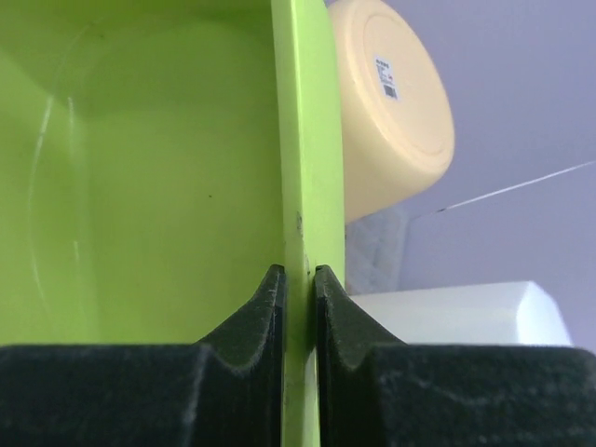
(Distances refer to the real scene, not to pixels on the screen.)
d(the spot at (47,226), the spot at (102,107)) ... 9.0 cm
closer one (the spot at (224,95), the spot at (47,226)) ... the spot at (224,95)
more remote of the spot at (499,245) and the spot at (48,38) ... the spot at (499,245)
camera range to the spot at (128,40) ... 24.2 cm
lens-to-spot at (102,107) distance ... 25.2 cm
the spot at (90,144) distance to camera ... 25.5 cm
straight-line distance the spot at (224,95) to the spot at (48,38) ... 11.9 cm
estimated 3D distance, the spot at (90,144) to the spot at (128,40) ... 6.7 cm
